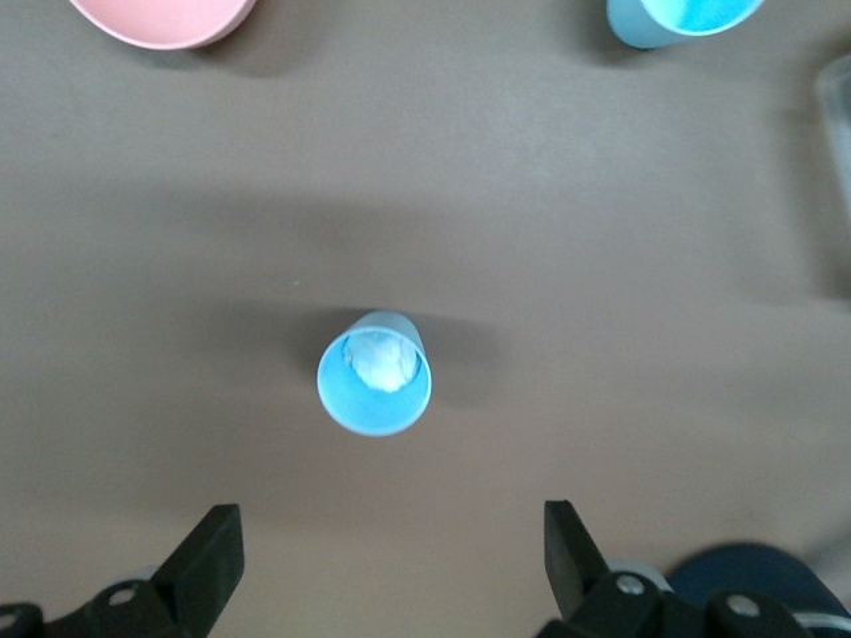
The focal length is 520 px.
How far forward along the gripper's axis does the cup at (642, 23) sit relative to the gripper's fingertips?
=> Something like 16.1 cm.
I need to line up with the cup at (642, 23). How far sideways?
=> That's 13.8 cm right.
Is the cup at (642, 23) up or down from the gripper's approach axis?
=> Go up.
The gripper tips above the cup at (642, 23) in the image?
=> No.
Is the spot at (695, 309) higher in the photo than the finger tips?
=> Yes.
